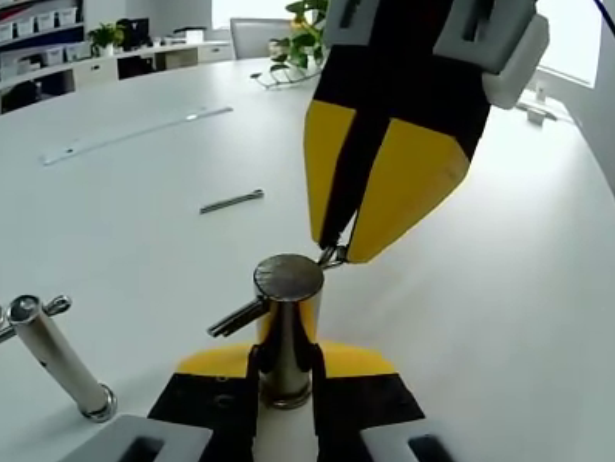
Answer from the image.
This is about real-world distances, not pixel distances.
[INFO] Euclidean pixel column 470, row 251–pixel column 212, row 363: 7 inches
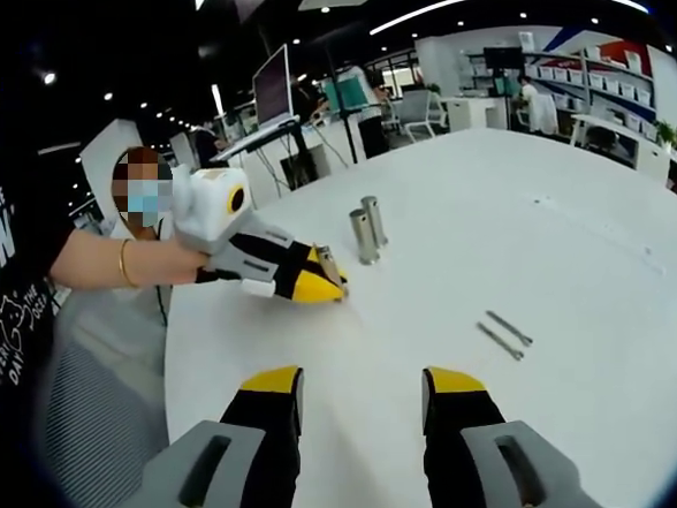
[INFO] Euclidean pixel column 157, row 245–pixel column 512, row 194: 20 inches
